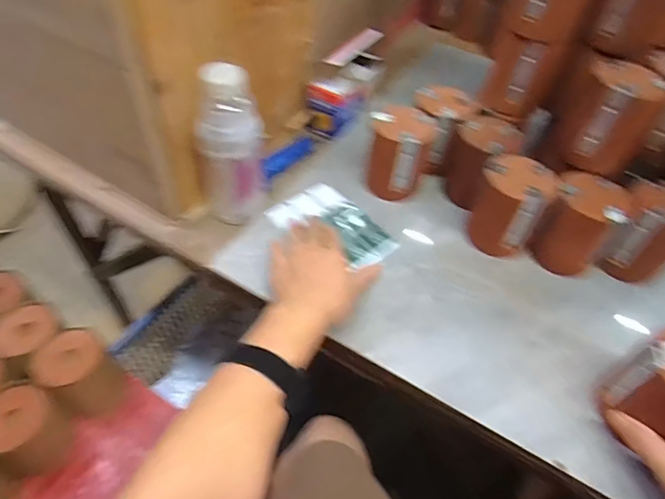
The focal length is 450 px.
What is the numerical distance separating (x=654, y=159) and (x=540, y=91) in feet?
0.508

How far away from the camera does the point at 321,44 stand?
656 mm

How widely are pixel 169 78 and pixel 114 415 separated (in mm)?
492

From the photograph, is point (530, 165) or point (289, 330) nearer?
point (289, 330)

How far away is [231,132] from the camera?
0.492 metres

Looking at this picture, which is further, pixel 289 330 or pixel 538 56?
pixel 538 56

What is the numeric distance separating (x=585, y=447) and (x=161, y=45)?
1.768ft

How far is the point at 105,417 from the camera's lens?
2.183ft

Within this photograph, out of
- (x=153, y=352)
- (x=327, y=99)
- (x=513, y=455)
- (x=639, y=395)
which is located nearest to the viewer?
(x=639, y=395)

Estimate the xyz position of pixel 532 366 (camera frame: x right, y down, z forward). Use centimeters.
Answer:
(20.4, 11.8, 47.0)

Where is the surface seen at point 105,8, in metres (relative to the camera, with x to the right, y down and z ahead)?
(-0.191, -0.203, 0.371)

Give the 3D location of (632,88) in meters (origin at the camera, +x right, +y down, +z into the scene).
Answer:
(0.310, -0.166, 0.454)

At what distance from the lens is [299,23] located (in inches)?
23.00

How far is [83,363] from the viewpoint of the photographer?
2.054ft

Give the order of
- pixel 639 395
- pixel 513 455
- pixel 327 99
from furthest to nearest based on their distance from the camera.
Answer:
pixel 327 99 → pixel 513 455 → pixel 639 395

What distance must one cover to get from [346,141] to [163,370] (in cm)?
73.6

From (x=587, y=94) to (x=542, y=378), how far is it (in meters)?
0.306

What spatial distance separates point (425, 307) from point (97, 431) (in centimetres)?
49.8

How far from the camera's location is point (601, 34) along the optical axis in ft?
1.587

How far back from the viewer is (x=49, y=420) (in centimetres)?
57.9

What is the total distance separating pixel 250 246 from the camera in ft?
1.797

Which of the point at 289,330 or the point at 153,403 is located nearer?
the point at 289,330

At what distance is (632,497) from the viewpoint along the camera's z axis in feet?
1.315
